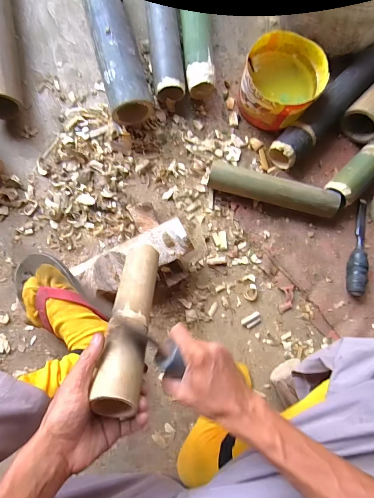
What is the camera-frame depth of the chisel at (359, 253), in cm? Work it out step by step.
Edge pixels: (361, 199), (355, 297)
Actual span across the view: about 19.3 cm
Span in the image = sqrt((361 - 355)^2 + (297 - 199)^2) = 98 px
Focal length: about 310 px
Depth = focal length * actual span / span in the image = 310 * 19.3 / 98 = 61.1 cm
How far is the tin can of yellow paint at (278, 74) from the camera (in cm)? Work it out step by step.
Edge pixels: (278, 29), (278, 131)
Actual span across the view: about 20.3 cm
Span in the image = 131 - 29 = 102 px
Depth = focal length * actual span / span in the image = 310 * 20.3 / 102 = 61.7 cm
